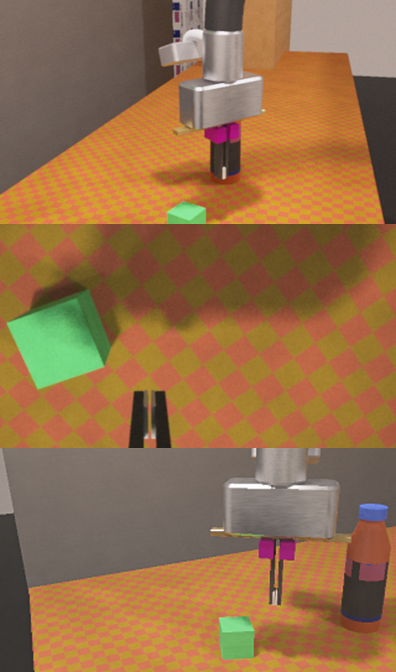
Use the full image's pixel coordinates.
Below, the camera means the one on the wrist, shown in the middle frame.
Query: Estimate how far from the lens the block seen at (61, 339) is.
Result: 17.0 cm
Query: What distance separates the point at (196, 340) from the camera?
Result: 21.5 cm
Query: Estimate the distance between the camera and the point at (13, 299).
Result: 19.6 cm
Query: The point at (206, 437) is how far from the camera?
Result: 23.0 cm
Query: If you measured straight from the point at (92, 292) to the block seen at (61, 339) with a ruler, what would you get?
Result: 4.0 cm
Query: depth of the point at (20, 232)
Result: 18.9 cm
